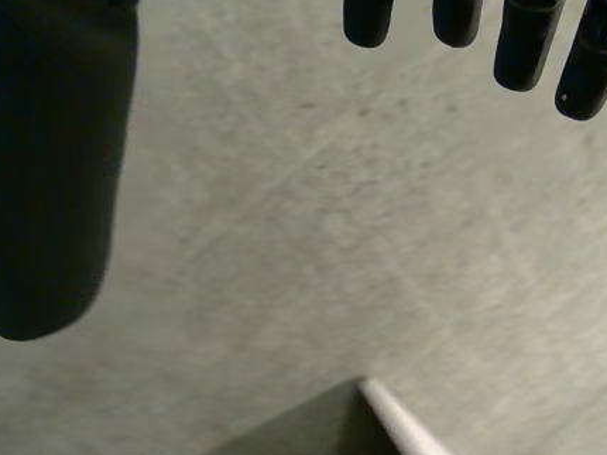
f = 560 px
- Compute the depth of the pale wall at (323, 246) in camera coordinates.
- 90.3cm from the camera.
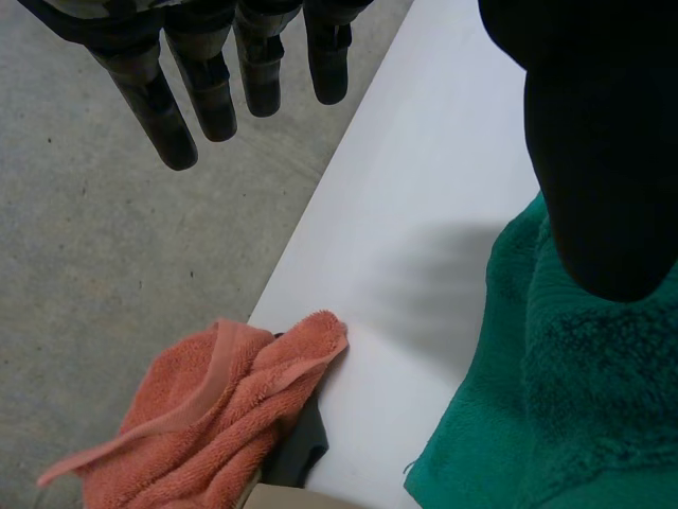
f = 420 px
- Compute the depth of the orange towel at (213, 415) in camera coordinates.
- 27.9cm from the camera.
